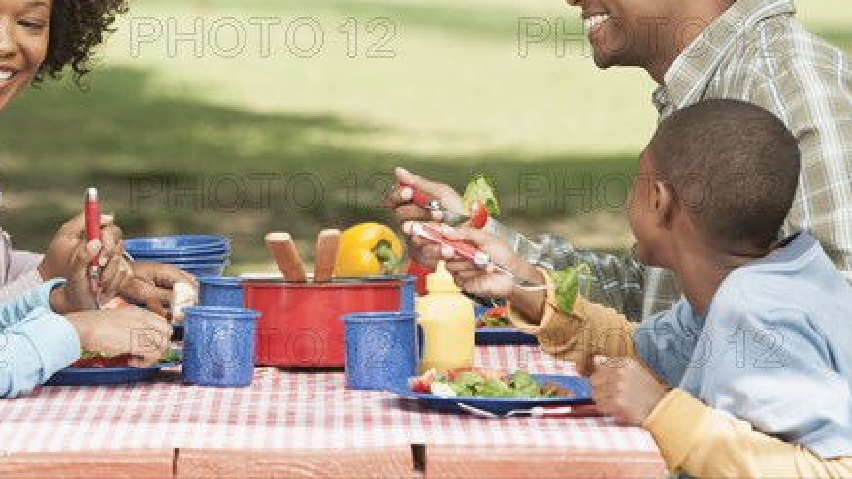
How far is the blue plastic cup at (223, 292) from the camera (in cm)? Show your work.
Opposite edges: (198, 292), (243, 292)
True size ≈ 8.5 cm
Apparent size = 243 - 198 = 45 px
Focal length ≈ 2180 px
Depth = focal length * true size / apparent size = 2180 * 8.5 / 45 = 411.8 cm
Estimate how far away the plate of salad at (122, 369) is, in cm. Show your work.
Opposite edges: (46, 383), (179, 362)
True size ≈ 24.0 cm
Apparent size = sqrt((179 - 46)^2 + (383 - 362)^2) = 135 px
Depth = focal length * true size / apparent size = 2180 * 24.0 / 135 = 387.6 cm
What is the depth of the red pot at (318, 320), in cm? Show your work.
Opposite edges: (243, 305), (413, 305)
True size ≈ 31.5 cm
Apparent size = 413 - 243 = 170 px
Depth = focal length * true size / apparent size = 2180 * 31.5 / 170 = 403.9 cm
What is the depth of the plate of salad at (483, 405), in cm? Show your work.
Opposite edges: (393, 391), (591, 395)
True size ≈ 33.0 cm
Apparent size = sqrt((591 - 393)^2 + (395 - 391)^2) = 198 px
Depth = focal length * true size / apparent size = 2180 * 33.0 / 198 = 363.3 cm
